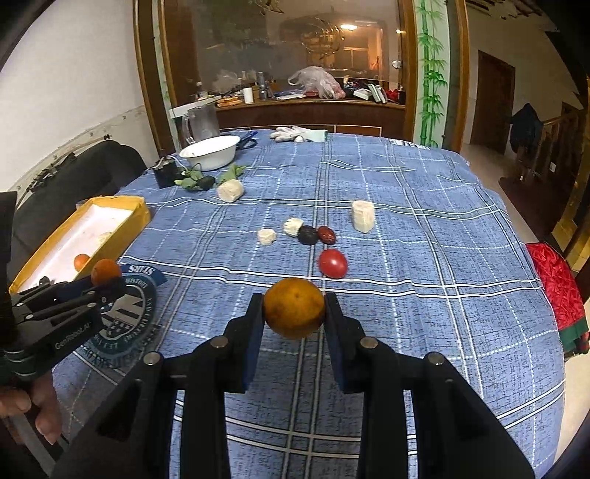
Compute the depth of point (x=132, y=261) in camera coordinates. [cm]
That's 25.2 cm.

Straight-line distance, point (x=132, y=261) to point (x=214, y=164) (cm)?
Close to 26.5 cm.

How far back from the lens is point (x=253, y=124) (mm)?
859 mm.

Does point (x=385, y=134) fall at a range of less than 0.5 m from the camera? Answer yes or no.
no

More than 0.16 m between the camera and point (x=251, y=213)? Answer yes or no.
yes

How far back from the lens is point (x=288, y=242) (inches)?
Maybe 10.3 in.

